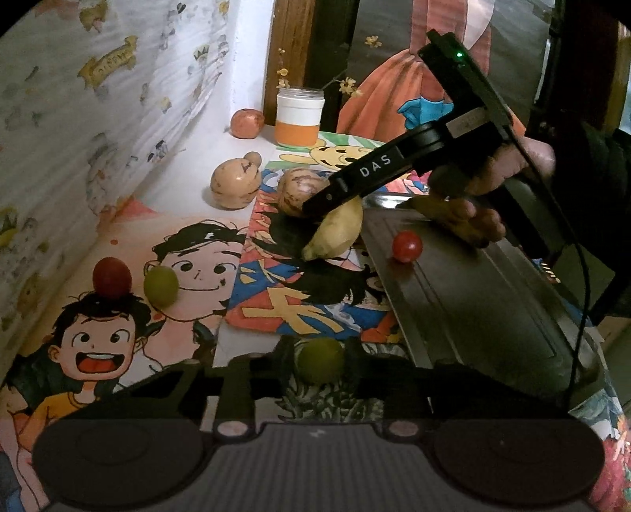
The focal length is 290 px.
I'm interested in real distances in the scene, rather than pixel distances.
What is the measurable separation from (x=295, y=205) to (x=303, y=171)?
0.04 meters

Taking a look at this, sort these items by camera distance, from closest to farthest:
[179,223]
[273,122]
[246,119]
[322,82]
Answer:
[179,223] < [246,119] < [273,122] < [322,82]

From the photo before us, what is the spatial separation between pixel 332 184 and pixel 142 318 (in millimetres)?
160

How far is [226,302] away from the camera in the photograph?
0.19 m

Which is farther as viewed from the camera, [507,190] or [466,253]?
[466,253]

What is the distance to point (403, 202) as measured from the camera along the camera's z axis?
340mm

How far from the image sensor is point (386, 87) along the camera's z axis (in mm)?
663

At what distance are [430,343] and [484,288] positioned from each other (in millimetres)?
104

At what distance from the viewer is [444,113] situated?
2.262 feet

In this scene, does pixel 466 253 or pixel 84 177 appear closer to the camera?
pixel 84 177

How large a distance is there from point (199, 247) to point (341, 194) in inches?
5.02

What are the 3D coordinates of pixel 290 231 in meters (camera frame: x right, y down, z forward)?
(-0.026, -0.039, 0.271)

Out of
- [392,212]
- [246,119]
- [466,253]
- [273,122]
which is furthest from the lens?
[273,122]

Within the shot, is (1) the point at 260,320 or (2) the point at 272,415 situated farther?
(1) the point at 260,320

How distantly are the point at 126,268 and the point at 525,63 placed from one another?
41.41 inches

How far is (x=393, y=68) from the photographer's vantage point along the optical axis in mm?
624

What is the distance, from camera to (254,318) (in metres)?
0.18

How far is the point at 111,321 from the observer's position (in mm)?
159

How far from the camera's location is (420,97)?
670mm

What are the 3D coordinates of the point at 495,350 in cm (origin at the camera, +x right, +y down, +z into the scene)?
(13.6, 5.9, 18.9)

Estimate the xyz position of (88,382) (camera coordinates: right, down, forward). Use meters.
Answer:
(-0.133, 0.063, 0.122)

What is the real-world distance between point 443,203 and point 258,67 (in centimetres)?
45.4

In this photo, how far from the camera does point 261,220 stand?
280 mm
